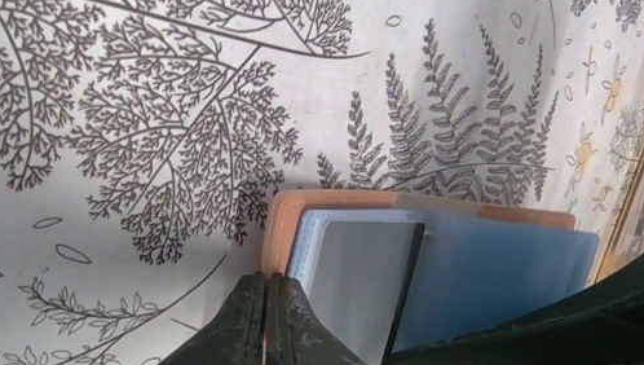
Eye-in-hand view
> I'm trying to figure out if the spot at (126, 25) or the spot at (282, 338) is closer to the camera. Which?
the spot at (282, 338)
> Depth reading at the spot at (17, 272)?
111 millimetres
> Estimate the camera's range to the spot at (330, 152).
165 millimetres
> What's the range from the camera to the spot at (601, 264)?
333 millimetres
> Which has the larger depth value, the spot at (530, 82) or the spot at (276, 167)?
the spot at (530, 82)
> Give an estimate of the distance between the spot at (126, 25) and the spot at (17, 272).
57 millimetres
